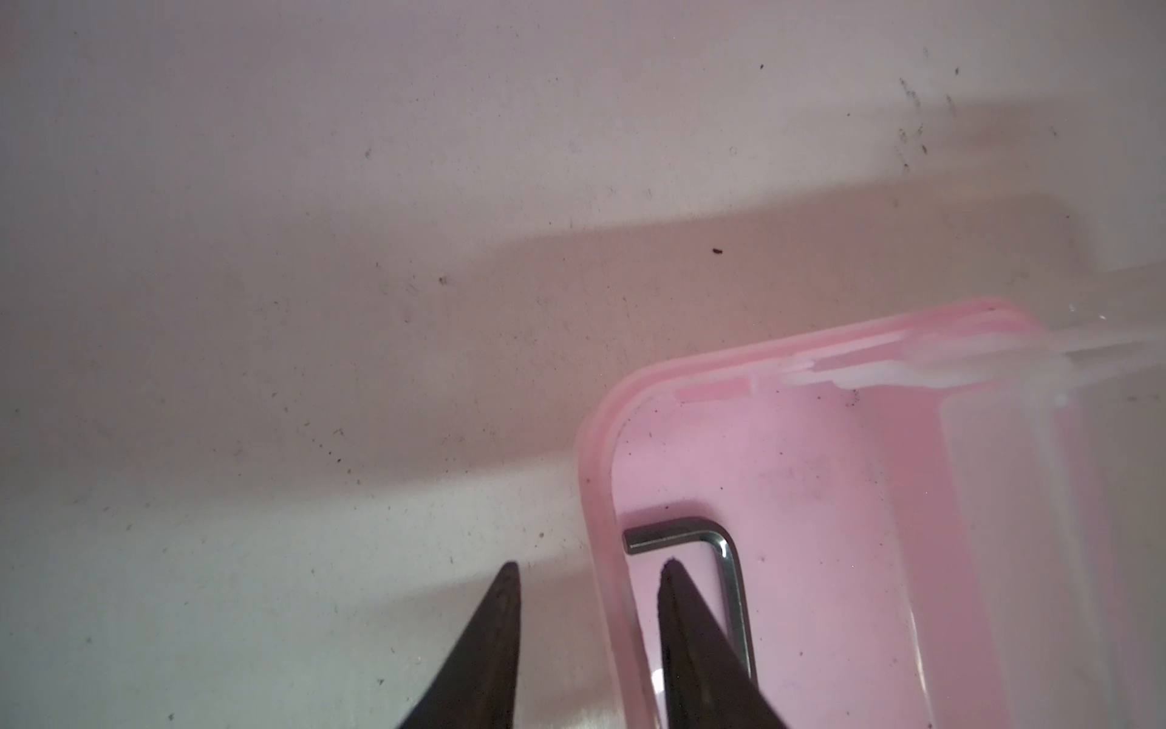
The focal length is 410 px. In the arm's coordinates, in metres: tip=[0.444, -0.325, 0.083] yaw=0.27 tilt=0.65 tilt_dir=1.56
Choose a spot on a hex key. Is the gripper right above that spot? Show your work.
Hex key: at (686, 530)
Where the gripper would land: (547, 525)
Error right in the image ≈ 0.056 m
Error up in the image ≈ -0.004 m
Image right, in the arm's axes = (cos(yaw), sin(yaw)) = (cos(0.27), sin(0.27)) = (0.964, 0.267)
Image up, in the arm's axes = (-sin(yaw), cos(yaw)) = (-0.267, 0.964)
Move = error right * image right + error up * image up = 0.056 * (0.964, 0.267) + (-0.004) * (-0.267, 0.964) = (0.055, 0.011) m
Goal = tip + move = (0.444, -0.325) + (0.055, 0.011) = (0.499, -0.314) m
Distance to move = sqrt(0.055^2 + 0.011^2) = 0.056 m
Lined up (within 0.02 m)? 0.056 >= 0.02, so no
